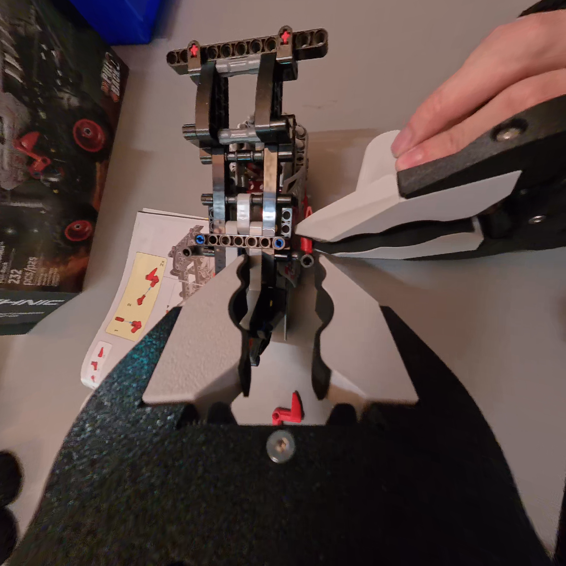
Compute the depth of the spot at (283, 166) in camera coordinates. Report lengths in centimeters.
14.9cm.

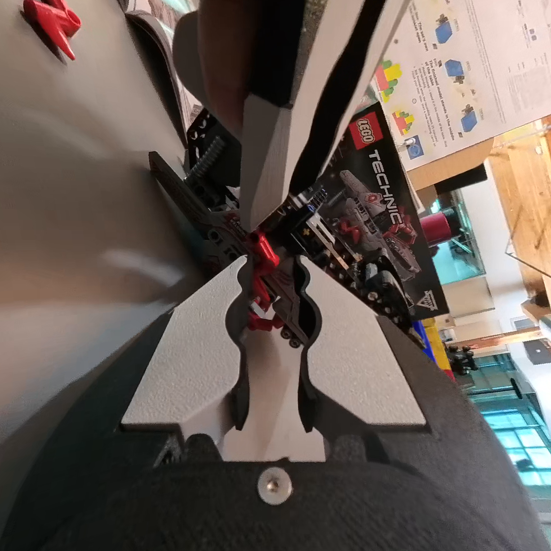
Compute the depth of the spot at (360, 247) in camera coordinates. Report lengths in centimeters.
36.8cm.

